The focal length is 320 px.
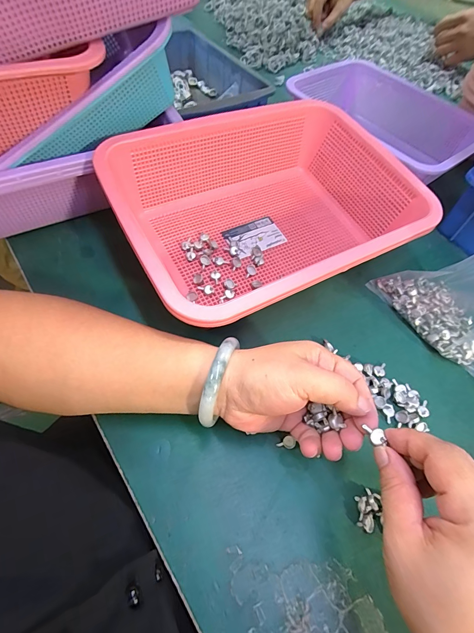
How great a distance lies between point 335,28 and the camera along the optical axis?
30.18 inches

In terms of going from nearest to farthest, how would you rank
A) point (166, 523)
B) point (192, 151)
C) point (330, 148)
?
point (166, 523)
point (192, 151)
point (330, 148)

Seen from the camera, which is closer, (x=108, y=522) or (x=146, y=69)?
(x=108, y=522)

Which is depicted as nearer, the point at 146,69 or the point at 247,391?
the point at 247,391

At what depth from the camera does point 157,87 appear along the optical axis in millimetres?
332

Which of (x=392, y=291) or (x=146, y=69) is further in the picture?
(x=392, y=291)

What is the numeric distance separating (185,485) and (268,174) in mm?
378

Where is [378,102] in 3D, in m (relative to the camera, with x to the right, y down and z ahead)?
(0.238, -0.359, 0.544)

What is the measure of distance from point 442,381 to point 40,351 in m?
0.356

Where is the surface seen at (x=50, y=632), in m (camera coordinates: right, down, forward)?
(-0.081, 0.136, 0.140)

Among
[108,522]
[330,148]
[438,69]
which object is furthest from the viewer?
[438,69]

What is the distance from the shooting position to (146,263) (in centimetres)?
25.2

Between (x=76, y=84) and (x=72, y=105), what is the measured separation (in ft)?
0.056

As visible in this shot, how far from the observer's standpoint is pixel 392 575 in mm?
170

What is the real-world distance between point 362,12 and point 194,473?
3.796 ft

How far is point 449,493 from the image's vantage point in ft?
0.542

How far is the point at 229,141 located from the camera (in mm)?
373

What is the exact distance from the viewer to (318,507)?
253mm

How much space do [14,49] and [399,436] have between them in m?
0.388

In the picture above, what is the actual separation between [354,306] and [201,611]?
29.6 centimetres

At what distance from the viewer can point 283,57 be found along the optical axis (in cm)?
66.6

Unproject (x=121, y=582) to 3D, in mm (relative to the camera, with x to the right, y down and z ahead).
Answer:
(-63, 146, 178)

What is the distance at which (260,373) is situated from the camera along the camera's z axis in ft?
0.699
